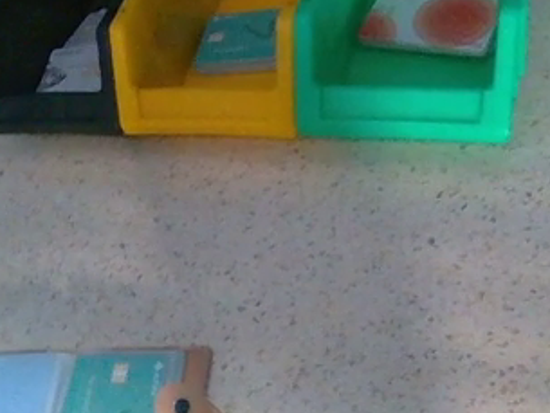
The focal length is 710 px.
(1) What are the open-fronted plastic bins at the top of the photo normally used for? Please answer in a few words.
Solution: Storing and sorting small items
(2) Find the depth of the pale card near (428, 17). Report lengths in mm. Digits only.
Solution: 466
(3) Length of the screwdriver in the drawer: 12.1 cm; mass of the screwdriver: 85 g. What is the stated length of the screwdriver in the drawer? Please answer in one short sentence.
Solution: The stated length of the screwdriver is 12.1 cm.
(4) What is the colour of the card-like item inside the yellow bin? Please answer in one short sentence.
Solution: The item inside the yellow bin is teal.
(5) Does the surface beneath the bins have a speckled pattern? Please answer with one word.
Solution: Yes
